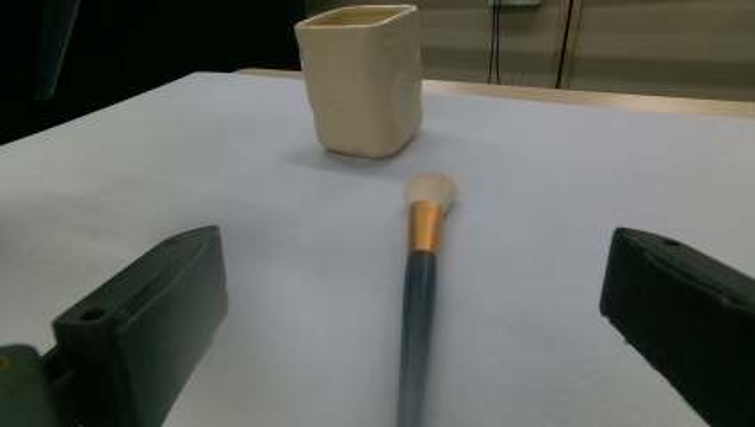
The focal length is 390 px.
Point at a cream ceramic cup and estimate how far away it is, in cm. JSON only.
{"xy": [360, 40], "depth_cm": 27.2}
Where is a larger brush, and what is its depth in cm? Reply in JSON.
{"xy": [431, 189], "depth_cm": 25.5}
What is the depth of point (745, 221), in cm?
22.5
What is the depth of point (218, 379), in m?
0.180
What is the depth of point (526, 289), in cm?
20.3
